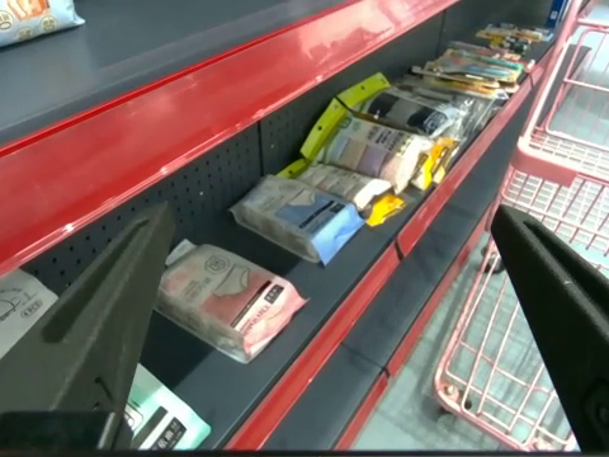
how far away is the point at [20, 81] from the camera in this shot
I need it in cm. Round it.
Its depth is about 19 centimetres.

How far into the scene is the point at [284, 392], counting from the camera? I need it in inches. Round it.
22 inches or so.

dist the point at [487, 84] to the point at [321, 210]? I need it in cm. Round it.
Roughly 70 centimetres in a straight line.

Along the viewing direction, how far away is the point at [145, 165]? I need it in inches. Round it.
Roughly 8 inches from the viewpoint.

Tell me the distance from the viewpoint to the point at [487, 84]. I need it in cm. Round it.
111 centimetres.

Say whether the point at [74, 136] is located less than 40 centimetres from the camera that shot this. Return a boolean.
true

